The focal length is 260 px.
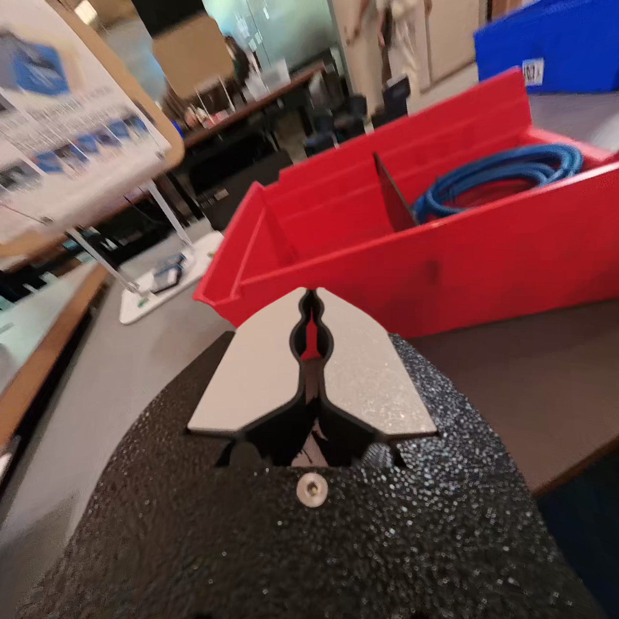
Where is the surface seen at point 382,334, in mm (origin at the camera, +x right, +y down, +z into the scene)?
(27, 9, 95)

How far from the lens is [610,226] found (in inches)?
4.96

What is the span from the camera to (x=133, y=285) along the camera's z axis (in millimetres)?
458

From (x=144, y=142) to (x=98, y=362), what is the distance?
35.2 centimetres

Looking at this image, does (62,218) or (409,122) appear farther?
(62,218)

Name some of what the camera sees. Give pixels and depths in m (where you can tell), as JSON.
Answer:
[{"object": "clear stand", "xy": [67, 117]}, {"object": "dark table", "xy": [502, 385], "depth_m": 0.159}, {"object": "black divider", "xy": [392, 194]}, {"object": "blue bin", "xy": [552, 43], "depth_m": 0.376}, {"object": "coiled blue cable", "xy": [502, 177]}, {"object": "red bin", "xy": [435, 274], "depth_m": 0.148}]

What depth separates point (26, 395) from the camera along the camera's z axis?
32.5 cm

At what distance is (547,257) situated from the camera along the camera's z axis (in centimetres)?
14.0

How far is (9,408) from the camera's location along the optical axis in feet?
0.989

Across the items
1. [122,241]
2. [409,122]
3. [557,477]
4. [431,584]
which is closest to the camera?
[431,584]

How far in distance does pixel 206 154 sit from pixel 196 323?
1.592 m

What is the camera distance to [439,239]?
0.130 meters

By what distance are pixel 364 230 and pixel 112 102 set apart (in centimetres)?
43.5

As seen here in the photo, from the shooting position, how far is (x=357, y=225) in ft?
1.089

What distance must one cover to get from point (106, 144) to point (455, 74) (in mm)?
5173

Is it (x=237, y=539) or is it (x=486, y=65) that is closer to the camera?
(x=237, y=539)

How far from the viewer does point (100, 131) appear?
382 millimetres

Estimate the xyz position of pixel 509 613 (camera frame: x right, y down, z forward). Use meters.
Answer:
(0.028, 0.043, 0.037)
